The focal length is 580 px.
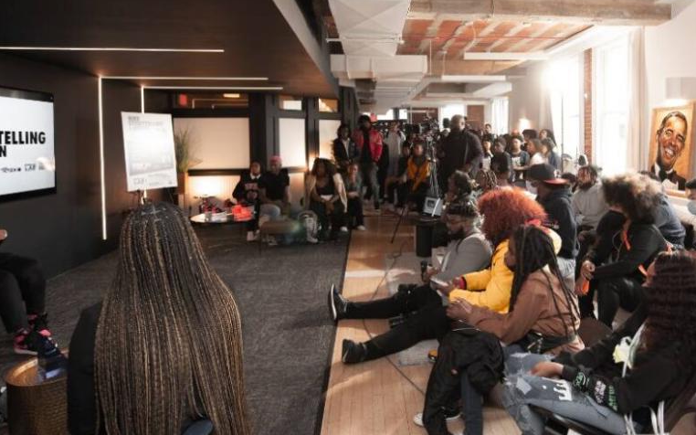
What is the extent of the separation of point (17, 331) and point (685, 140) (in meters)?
7.26

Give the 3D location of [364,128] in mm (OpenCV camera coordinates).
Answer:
(306, -1649, 10775)

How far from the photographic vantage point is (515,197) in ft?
10.8

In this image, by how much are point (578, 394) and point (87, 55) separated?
206 inches

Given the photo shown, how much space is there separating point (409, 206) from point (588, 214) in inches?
141

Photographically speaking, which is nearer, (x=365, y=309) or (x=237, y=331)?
(x=237, y=331)

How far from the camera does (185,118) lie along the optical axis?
33.0 feet

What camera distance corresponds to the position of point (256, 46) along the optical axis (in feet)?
16.9

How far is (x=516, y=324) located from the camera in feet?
8.51

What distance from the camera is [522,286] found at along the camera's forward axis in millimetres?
2621

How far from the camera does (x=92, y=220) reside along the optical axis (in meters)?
7.18

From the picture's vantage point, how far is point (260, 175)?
892cm

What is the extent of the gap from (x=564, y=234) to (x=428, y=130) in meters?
6.12

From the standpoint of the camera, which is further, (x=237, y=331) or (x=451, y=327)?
(x=451, y=327)

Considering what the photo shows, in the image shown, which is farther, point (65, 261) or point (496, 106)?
point (496, 106)

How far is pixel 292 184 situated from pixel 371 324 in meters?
7.18

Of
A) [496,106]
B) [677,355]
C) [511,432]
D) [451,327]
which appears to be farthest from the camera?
[496,106]

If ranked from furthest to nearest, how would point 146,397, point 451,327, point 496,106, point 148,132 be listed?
point 496,106, point 148,132, point 451,327, point 146,397

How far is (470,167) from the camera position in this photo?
287 inches

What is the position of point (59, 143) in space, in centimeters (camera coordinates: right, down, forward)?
(-323, -83, 635)

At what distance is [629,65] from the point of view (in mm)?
8816

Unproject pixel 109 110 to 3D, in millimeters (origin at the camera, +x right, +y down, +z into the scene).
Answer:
(-3194, -1435, 7605)

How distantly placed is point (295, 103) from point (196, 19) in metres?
7.41
